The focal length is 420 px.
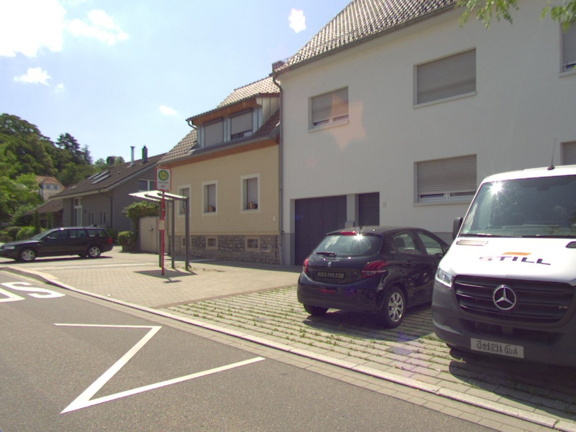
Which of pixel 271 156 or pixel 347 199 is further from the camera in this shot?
pixel 271 156

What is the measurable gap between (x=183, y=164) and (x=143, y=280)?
12.6 metres

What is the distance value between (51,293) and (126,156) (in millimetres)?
39969

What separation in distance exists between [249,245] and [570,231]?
15227 mm

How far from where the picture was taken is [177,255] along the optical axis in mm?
17689

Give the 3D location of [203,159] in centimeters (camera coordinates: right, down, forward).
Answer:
(-399, -263, 2082)

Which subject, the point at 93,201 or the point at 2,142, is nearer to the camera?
the point at 2,142

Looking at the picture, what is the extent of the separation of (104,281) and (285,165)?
8.25 m

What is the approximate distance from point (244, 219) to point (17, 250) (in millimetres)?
10068

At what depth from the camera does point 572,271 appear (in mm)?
3432

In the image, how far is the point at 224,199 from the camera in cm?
1958

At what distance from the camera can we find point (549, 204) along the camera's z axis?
5.50 meters

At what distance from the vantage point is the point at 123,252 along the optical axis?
64.7 feet

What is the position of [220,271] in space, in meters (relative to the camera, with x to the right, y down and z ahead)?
(-1.85, 1.49, 12.04)

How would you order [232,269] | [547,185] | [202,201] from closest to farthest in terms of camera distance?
1. [547,185]
2. [232,269]
3. [202,201]

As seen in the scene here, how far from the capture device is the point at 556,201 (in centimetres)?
549

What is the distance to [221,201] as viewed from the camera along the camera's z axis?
64.6 ft

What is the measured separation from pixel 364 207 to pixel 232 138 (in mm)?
7272

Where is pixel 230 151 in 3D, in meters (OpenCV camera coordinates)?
(-2.48, -2.76, 19.14)

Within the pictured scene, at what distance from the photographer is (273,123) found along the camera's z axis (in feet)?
55.2

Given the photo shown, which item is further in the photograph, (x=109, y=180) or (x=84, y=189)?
(x=84, y=189)

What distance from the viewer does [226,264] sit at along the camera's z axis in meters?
14.2

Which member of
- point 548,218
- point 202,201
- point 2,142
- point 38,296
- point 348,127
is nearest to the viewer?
point 548,218
